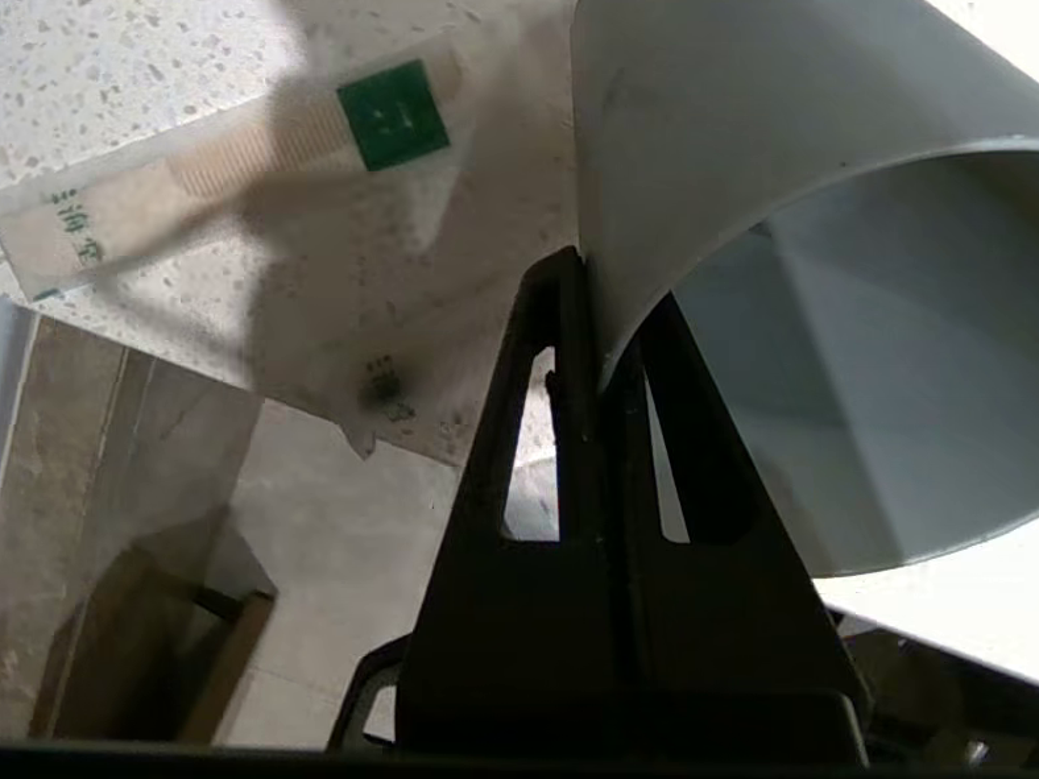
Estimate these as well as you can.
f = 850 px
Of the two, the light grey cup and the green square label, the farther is the green square label.
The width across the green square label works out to 2.8cm.
